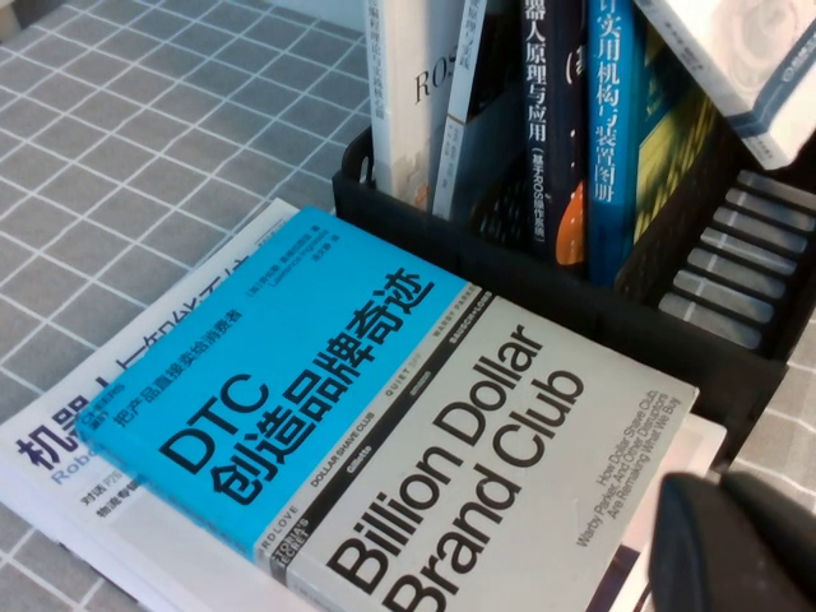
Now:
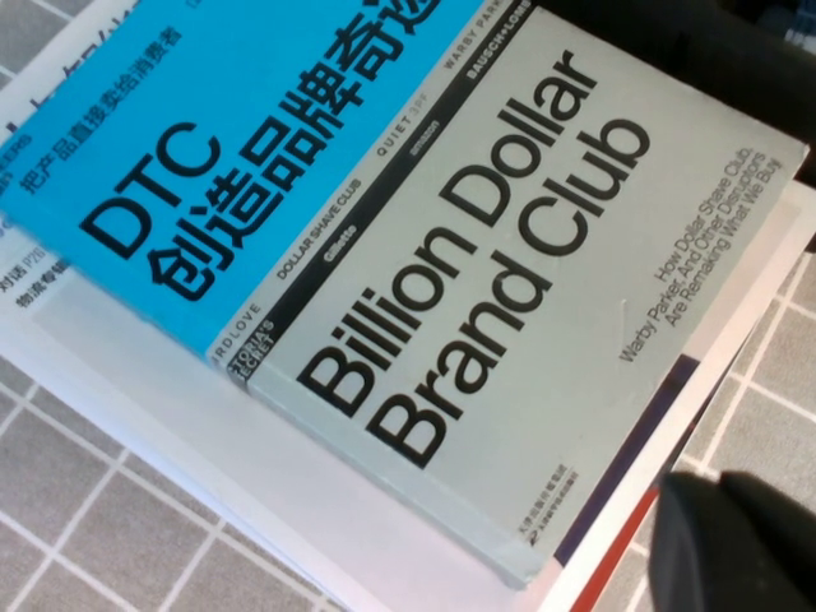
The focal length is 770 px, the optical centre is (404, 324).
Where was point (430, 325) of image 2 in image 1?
[430, 520]
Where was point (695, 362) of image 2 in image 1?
[634, 553]
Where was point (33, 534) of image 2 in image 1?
out of view
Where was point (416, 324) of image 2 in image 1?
[419, 519]
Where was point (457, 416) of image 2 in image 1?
[454, 591]
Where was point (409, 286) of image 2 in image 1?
[413, 490]
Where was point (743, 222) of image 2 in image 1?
[657, 442]
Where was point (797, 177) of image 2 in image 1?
[693, 411]
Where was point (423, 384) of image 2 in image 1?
[427, 566]
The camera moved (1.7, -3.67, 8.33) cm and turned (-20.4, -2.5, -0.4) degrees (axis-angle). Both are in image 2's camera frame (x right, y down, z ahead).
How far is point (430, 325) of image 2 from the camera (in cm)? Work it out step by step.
Match in image 1: (430, 520)
Lens distortion: small
Corrected for the turn = (430, 520) rotated by (20.4, 2.5, 0.4) degrees = (463, 242)
Disparity in y = 242 - 325 = -83 px
Pixels from centre = 242 - 324 = -82 px
Depth = (focal length · move down - pixels from centre · move ahead) / disparity = (770 · (-3.67) - (-82) · 8.33) / (-83) = (-2825.9 - (-683.06)) / (-83) = -2142.84 / (-83) = 25.8 cm
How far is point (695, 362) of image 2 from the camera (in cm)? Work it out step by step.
Match in image 1: (634, 553)
Lens distortion: small
Corrected for the turn = (634, 553) rotated by (20.4, 2.5, 0.4) degrees = (661, 275)
Disparity in y = 275 - 362 = -87 px
Pixels from centre = 275 - 324 = -49 px
Depth = (focal length · move down - pixels from centre · move ahead) / disparity = (770 · (-3.67) - (-49) · 8.33) / (-87) = (-2825.9 - (-408.17)) / (-87) = -2417.73 / (-87) = 27.8 cm
